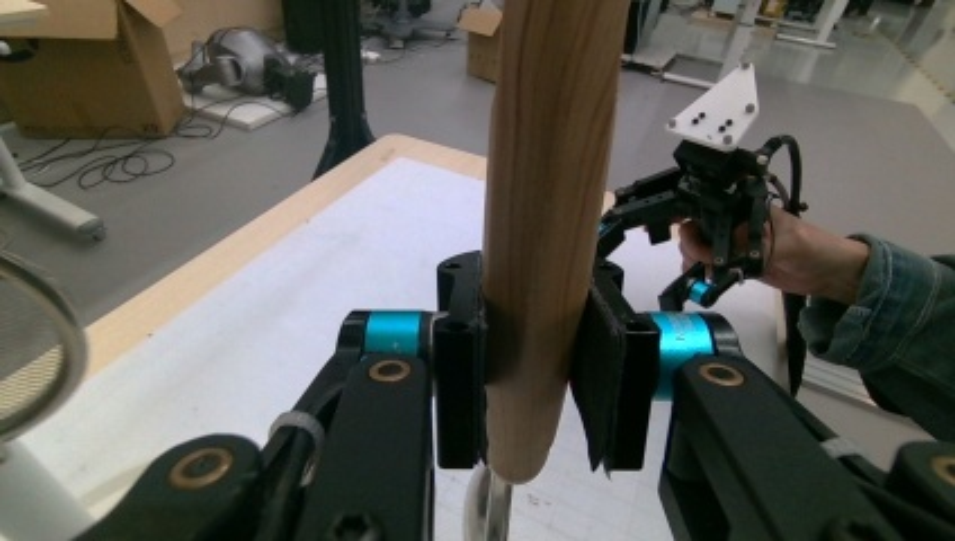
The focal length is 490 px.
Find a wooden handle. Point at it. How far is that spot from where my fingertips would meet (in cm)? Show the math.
Where the fingertips would meet: pixel (522, 297), depth ≈ 11.2 cm
Wooden handle: pixel (561, 34), depth ≈ 6.6 cm
Forward = object depth - fingertip depth = 6.6 - 11.2 = -4.6 cm
Right of the fingertips ≈ 0.1 cm
Down from the fingertips ≈ -3.9 cm
Distance = √(forward² + right² + down²) = √((-4.6)² + 0.1² + (-3.9)²) = 6.0 cm
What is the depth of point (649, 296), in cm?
50.8
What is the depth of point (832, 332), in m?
0.397
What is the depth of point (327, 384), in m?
0.075
